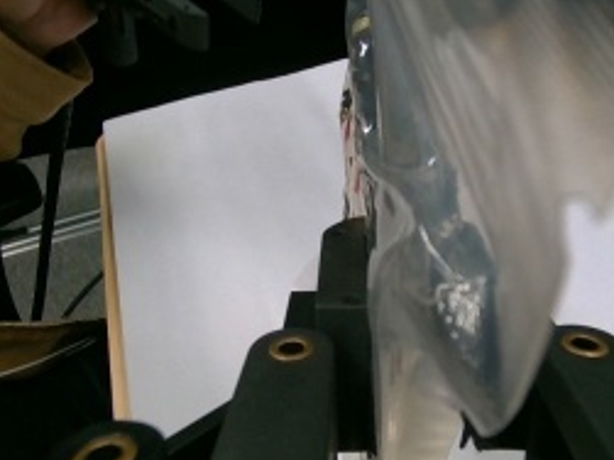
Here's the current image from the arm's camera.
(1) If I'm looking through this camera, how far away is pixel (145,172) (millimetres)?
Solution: Roughly 553 millimetres.
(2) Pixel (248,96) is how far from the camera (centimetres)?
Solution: Roughly 62.5 centimetres.
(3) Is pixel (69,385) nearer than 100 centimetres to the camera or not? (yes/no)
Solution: Yes.
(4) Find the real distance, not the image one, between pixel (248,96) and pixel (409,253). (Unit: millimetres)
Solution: Roughly 573 millimetres.
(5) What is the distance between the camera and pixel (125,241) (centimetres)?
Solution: Roughly 49.2 centimetres.
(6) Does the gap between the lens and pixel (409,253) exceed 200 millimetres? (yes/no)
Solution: No.
